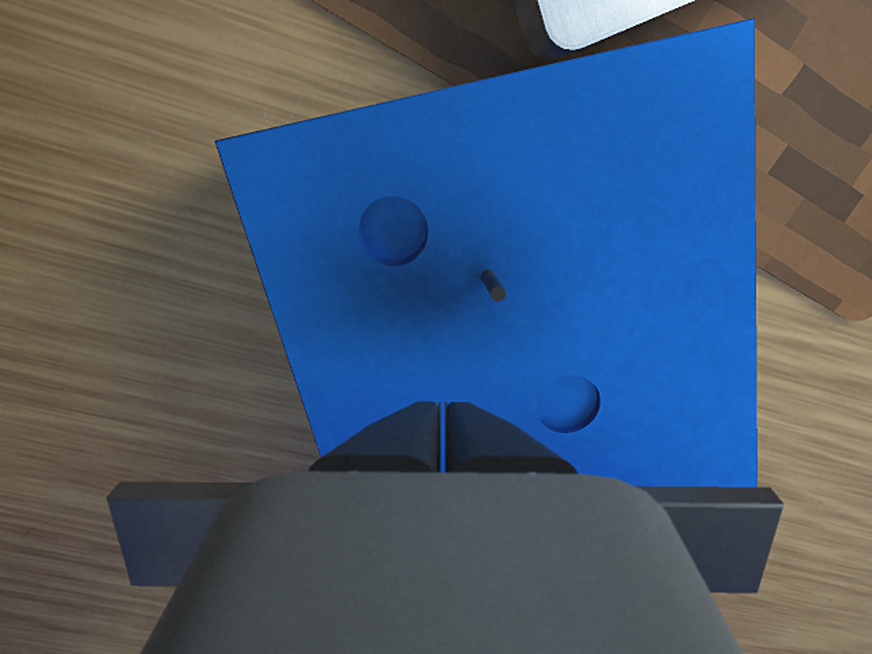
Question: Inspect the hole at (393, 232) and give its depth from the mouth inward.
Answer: 1.0 cm.

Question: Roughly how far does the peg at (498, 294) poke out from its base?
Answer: 2.2 cm.

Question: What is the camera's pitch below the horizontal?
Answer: 70°.

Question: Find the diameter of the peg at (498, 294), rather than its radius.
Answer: 0.5 cm.

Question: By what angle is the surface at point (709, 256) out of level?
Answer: 0°.

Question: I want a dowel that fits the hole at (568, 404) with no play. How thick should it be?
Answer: 2.5 cm.

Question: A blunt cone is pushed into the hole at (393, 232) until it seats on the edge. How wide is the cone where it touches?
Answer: 2.4 cm.

